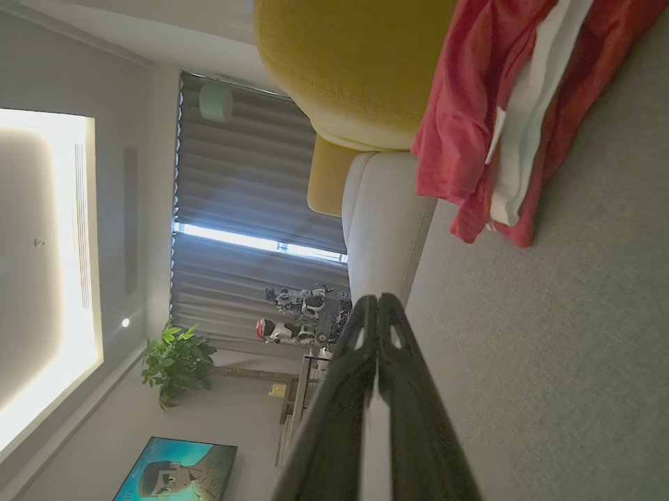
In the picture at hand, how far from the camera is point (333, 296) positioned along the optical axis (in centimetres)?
370.9

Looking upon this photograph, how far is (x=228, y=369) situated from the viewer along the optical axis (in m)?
3.802

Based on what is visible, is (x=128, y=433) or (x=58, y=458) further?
(x=128, y=433)

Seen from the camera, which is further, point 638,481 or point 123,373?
point 123,373

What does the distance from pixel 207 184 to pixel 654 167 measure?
159.77 inches

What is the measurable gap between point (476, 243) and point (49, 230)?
10.678ft

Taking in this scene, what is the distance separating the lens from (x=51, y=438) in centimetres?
278.4

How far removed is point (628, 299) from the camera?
5.15 inches

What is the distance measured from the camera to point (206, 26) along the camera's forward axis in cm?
172.3

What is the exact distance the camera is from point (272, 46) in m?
0.529

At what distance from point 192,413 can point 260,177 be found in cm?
244.2

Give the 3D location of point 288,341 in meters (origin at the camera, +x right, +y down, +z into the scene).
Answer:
(-0.520, 1.050, 3.970)

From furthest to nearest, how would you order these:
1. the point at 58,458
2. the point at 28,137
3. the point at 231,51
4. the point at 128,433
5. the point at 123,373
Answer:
the point at 123,373 → the point at 128,433 → the point at 58,458 → the point at 28,137 → the point at 231,51

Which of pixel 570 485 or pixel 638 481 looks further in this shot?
pixel 570 485

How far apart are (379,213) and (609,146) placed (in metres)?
0.783

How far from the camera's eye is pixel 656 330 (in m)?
0.117

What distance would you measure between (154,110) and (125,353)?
2586mm

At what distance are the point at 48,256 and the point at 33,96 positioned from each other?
3.591 ft

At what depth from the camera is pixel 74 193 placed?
286.1 centimetres

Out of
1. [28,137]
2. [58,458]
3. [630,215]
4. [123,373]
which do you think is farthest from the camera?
[123,373]

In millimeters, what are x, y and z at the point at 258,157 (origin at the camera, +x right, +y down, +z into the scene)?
(-777, -956, 3760)

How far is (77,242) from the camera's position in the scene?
116.57 inches

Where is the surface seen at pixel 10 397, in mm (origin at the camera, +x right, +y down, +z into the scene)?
(-2307, 1049, 2524)
